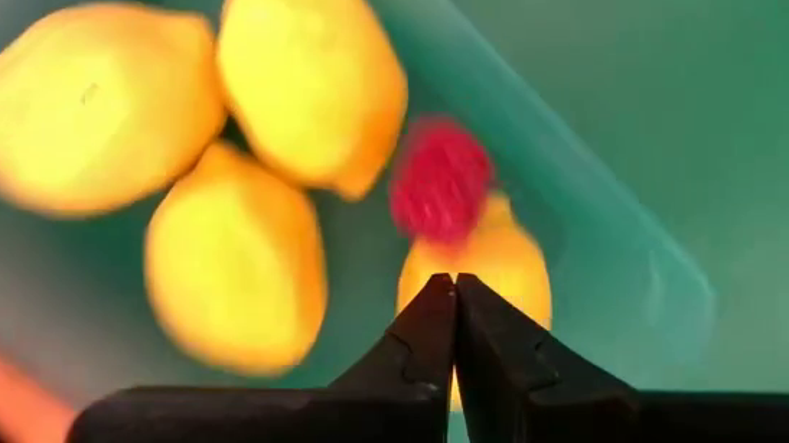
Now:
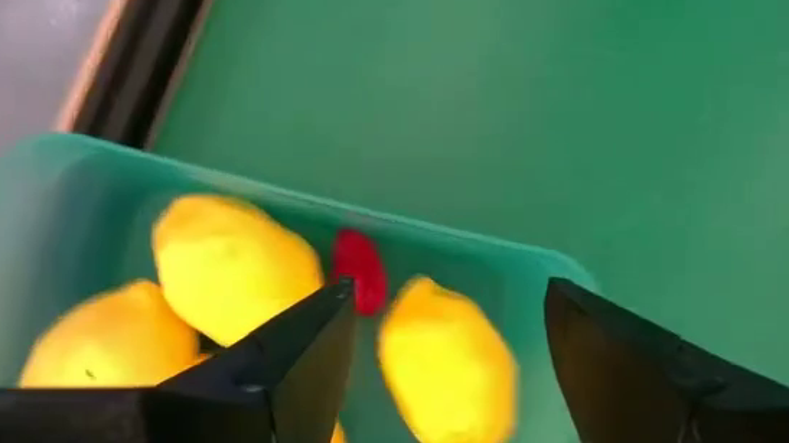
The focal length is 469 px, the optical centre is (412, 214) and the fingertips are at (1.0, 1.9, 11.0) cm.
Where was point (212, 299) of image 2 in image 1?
[273, 89]
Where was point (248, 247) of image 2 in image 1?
[345, 47]
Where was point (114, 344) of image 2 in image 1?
[136, 71]
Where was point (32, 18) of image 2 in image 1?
out of view
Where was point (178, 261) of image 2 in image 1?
[252, 20]
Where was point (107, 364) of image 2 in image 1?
[120, 90]
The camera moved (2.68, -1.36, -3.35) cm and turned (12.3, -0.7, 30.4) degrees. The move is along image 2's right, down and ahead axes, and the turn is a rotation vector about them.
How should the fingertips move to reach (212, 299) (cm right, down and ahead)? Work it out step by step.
Same point in image 1: (273, 89)
Lens distortion: small
Corrected for the turn = (273, 89) rotated by (-12.3, 0.7, -30.4) degrees = (264, 272)
Disparity in x = 264 - 212 = 52 px
Pixels from centre = 264 - 412 = -148 px
Depth = (focal length · move right - pixels from centre · move ahead) / disparity = (469 · 2.68 - (-148) · (-3.35)) / 52 = (1256.92 - 495.8) / 52 = 761.12 / 52 = 14.6 cm
Right of the camera = (x - centre x) · depth / focal length = (212 - 412) · 14.6 / 469 = -6.2 cm
Down from the camera = (y - centre y) · depth / focal length = (299 - 214) · 14.6 / 469 = 2.6 cm
Offset = (right, down, depth) - fingertips = (-6.2, 2.6, 14.6) - (1.0, 1.9, 11.0) = (-7.2, 0.7, 3.6) cm
Between the fingers? no
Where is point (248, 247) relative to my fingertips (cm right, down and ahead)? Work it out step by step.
Same point in image 1: (345, 47)
Lens distortion: small
Corrected for the turn = (345, 47) rotated by (-12.3, 0.7, -30.4) degrees = (307, 202)
Disparity in x = 307 - 248 = 59 px
Pixels from centre = 307 - 412 = -105 px
Depth = (focal length · move right - pixels from centre · move ahead) / disparity = (469 · 2.68 - (-105) · (-3.35)) / 59 = (1256.92 - 351.75) / 59 = 905.17 / 59 = 15.3 cm
Right of the camera = (x - centre x) · depth / focal length = (248 - 412) · 15.3 / 469 = -5.4 cm
Down from the camera = (y - centre y) · depth / focal length = (247 - 214) · 15.3 / 469 = 1.1 cm
Offset = (right, down, depth) - fingertips = (-5.4, 1.1, 15.3) - (1.0, 1.9, 11.0) = (-6.4, -0.8, 4.3) cm
Between the fingers? no
